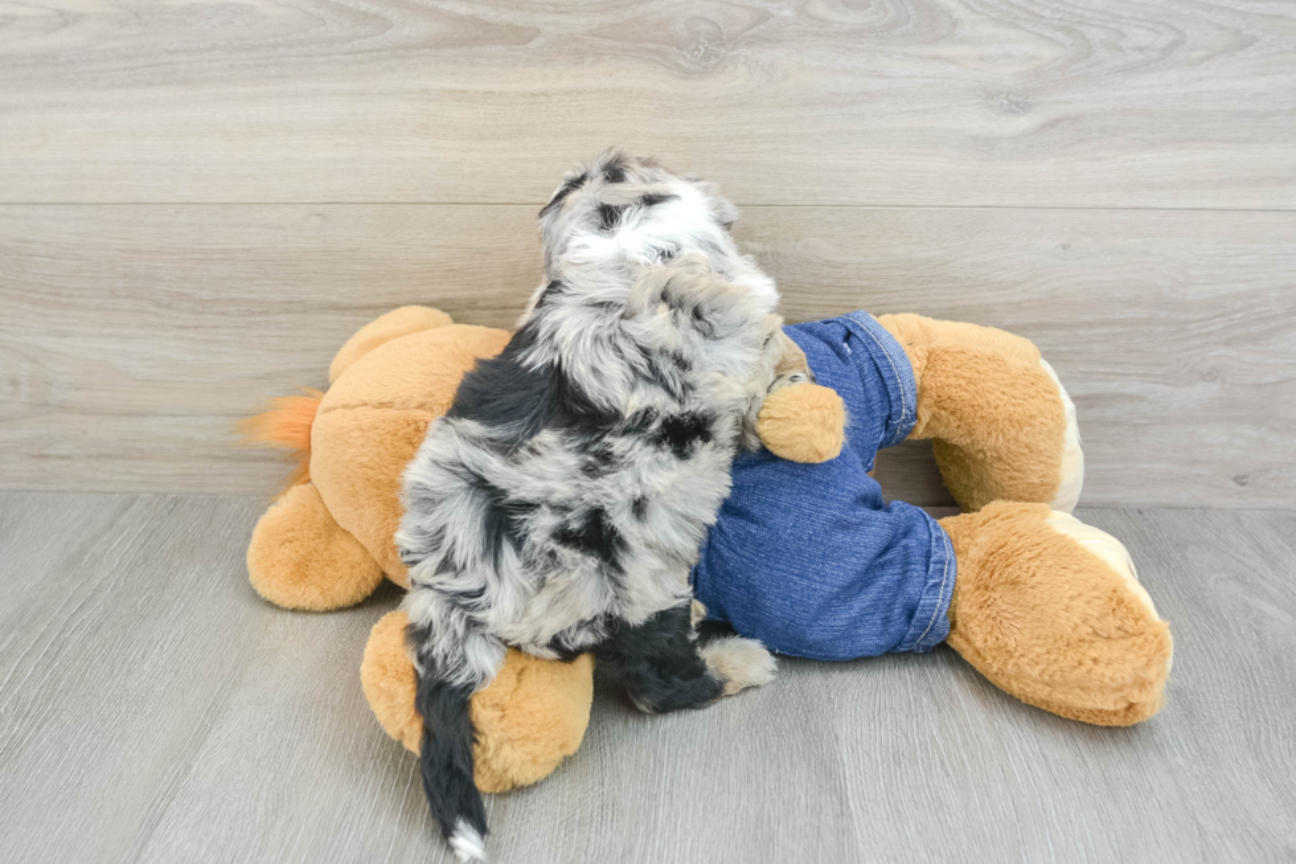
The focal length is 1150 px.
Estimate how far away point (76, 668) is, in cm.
67.8
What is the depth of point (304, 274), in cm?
76.0
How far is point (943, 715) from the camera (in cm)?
62.4
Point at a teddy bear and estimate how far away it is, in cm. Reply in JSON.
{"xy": [762, 532], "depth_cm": 62.5}
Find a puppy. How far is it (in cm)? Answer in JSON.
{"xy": [593, 466], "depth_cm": 54.4}
